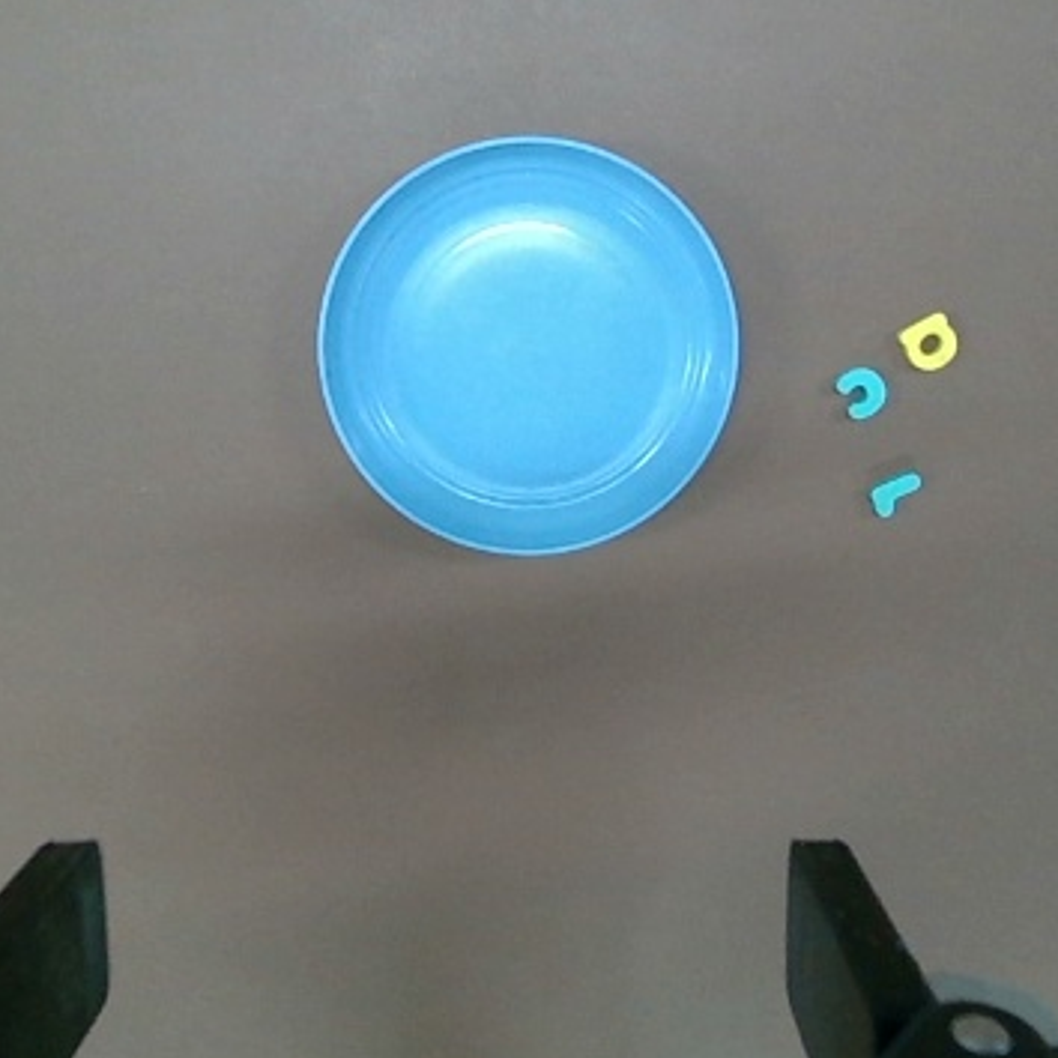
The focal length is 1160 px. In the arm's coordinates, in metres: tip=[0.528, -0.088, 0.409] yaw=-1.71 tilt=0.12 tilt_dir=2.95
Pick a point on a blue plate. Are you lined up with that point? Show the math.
Blue plate: at (530, 327)
Going straight down, the gripper lands at: (507, 381)
Gap right in the image ≈ 0.011 m
Gap up in the image ≈ 0.027 m
Image right, in the arm's axes = (cos(yaw), sin(yaw)) = (cos(-1.71), sin(-1.71)) = (-0.139, -0.990)
Image up, in the arm's axes = (-sin(yaw), cos(yaw)) = (0.990, -0.139)
Move = gap right × image right + gap up × image up = 0.011 × (-0.139, -0.990) + 0.027 × (0.990, -0.139) = (0.025, -0.015) m
New position = tip + move = (0.528, -0.088) + (0.025, -0.015) = (0.553, -0.103) m
Distance to move = √(0.025² + (-0.015)²) = 0.029 m
Lined up (within 0.02 m)? 0.029 ≥ 0.02, so no
